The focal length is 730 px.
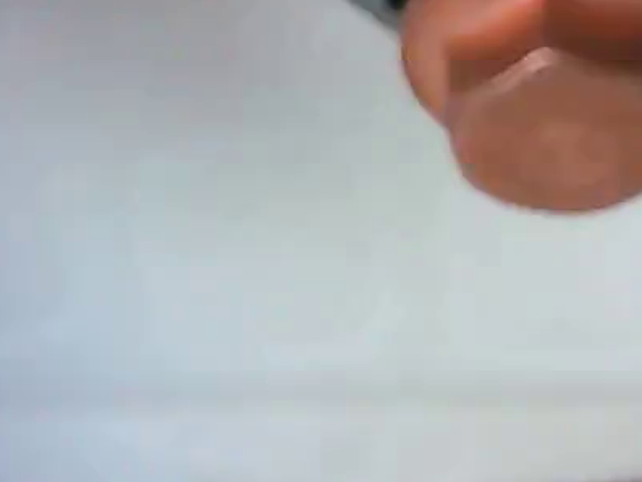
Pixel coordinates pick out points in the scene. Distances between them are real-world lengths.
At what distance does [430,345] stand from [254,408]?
0.261 ft

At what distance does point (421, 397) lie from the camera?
1.014ft

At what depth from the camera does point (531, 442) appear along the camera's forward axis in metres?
0.301

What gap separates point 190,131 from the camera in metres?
0.348

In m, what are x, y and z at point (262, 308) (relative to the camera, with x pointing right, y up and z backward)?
(-0.026, -0.030, -0.326)

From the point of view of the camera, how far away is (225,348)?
12.58 inches

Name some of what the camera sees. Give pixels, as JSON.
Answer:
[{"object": "white paper sheet", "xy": [180, 233]}, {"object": "copper-coloured hex-head metal bolt", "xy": [566, 70]}]

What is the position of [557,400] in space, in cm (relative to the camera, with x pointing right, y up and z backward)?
(10.0, -6.8, -30.7)

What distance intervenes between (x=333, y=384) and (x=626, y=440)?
124mm

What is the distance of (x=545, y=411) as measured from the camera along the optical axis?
306mm

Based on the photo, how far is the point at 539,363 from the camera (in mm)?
314

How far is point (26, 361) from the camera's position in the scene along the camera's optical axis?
0.319 meters

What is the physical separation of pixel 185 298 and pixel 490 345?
13.6 cm

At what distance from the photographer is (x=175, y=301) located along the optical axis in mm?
328

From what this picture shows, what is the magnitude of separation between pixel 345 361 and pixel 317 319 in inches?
0.87
